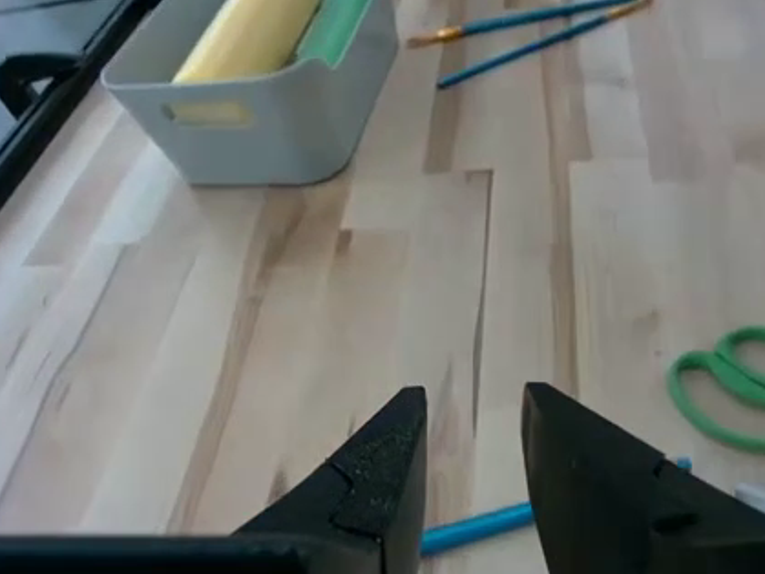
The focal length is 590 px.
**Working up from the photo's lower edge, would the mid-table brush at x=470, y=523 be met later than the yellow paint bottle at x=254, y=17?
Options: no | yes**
no

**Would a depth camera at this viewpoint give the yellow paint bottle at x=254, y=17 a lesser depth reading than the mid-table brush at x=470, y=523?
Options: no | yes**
no

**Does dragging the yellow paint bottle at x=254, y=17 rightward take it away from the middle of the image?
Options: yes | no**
no

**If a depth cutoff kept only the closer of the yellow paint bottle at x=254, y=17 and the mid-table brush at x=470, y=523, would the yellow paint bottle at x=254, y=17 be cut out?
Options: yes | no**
yes

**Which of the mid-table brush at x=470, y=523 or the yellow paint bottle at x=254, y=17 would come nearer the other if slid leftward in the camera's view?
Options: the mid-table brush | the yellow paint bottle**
the mid-table brush

